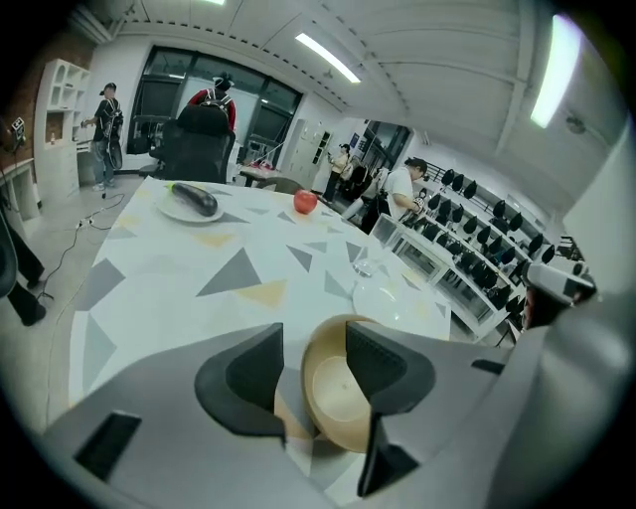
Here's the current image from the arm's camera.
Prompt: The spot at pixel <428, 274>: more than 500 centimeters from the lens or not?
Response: no

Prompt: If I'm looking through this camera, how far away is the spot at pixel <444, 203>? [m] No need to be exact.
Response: It's about 1.72 meters away.

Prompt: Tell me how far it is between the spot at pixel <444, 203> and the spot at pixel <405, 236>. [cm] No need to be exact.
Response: Roughly 129 centimeters in a straight line.

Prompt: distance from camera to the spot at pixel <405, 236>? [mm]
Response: 1224 millimeters from the camera.

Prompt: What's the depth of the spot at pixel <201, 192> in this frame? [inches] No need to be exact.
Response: 10 inches from the camera.

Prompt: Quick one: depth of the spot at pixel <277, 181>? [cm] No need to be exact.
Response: It's about 146 centimeters away.

